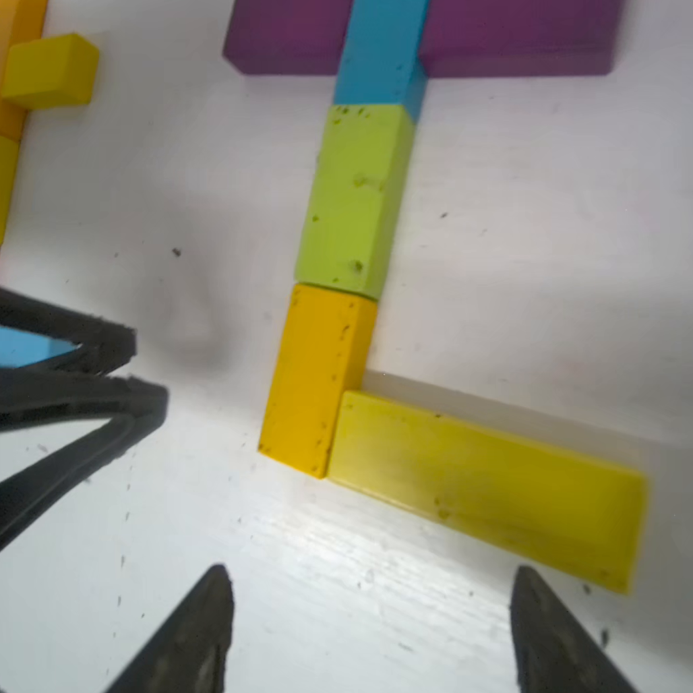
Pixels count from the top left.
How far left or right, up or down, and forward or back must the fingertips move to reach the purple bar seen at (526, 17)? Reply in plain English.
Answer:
The fingertips need to go 0.049 m right, 0.106 m up and 0.101 m forward.
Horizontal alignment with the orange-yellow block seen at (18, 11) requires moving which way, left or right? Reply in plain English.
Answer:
Left, that's it.
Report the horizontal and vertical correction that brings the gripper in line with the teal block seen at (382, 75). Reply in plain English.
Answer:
Move 0.006 m right and 0.092 m up to align with the teal block seen at (382, 75).
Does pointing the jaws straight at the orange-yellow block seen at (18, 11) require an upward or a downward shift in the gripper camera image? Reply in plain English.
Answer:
Up.
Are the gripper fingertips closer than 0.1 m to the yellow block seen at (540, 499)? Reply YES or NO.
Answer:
YES.
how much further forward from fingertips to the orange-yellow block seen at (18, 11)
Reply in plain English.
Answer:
0.250 m or so.
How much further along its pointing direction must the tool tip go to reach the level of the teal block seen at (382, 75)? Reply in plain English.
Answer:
0.115 m.
